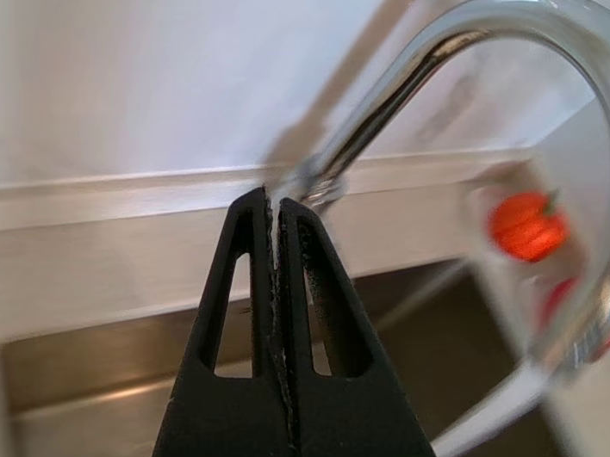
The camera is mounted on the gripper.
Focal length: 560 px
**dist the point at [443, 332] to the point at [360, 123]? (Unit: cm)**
37.7cm

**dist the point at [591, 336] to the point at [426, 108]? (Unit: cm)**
31.9cm

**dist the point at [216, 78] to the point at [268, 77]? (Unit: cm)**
4.1cm

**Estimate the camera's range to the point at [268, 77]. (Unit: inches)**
15.7in

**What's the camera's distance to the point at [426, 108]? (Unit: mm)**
553mm

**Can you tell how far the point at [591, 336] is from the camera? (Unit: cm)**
28.0cm

